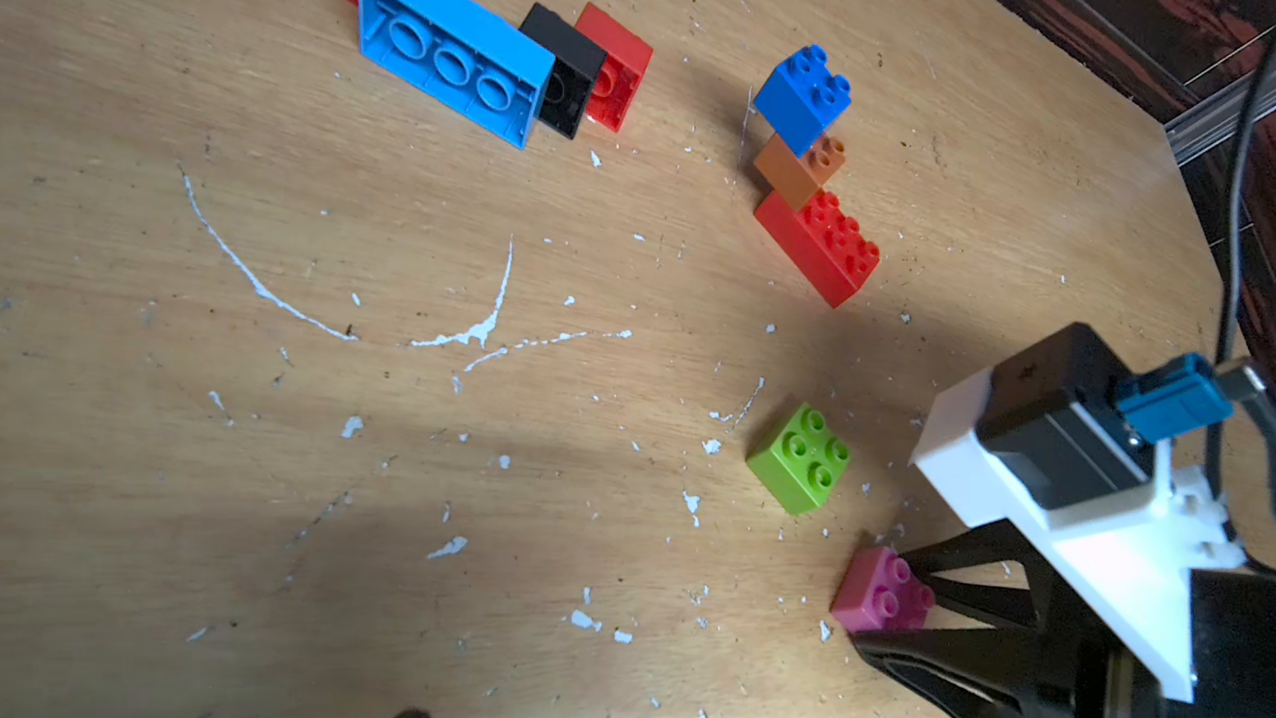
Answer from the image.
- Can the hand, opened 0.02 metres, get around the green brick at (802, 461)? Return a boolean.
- false
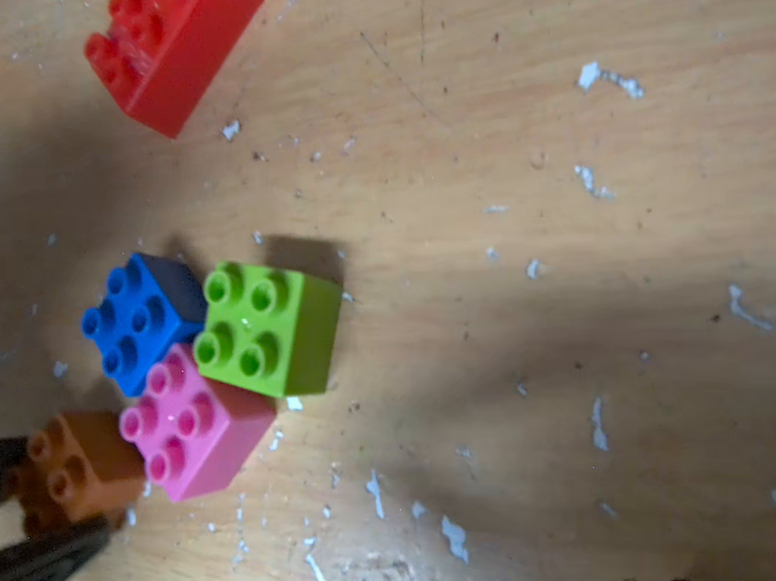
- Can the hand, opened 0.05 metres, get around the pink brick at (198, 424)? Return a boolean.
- true
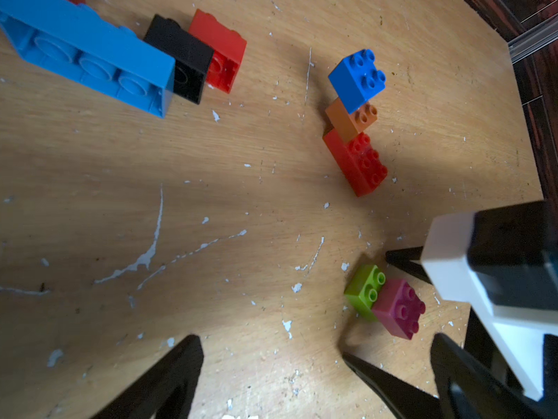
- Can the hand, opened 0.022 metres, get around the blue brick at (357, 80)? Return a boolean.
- false
